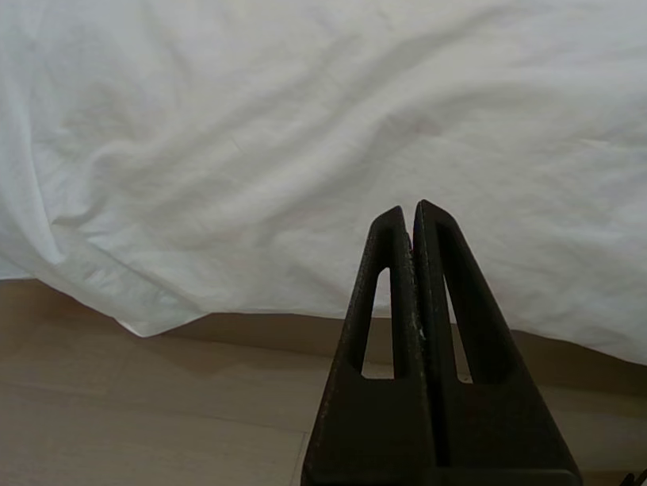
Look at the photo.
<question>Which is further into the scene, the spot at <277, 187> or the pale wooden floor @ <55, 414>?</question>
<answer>The pale wooden floor @ <55, 414> lies farther out.</answer>
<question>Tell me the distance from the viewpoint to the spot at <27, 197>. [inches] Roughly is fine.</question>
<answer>I'd say 19 in.</answer>
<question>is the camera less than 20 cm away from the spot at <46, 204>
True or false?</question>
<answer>false</answer>
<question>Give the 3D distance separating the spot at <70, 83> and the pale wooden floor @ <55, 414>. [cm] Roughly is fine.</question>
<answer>Roughly 60 cm.</answer>
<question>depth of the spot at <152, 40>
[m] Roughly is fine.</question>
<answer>0.43 m or so.</answer>
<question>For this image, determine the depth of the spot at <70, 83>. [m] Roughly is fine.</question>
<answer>It's roughly 0.45 m from the lens.</answer>
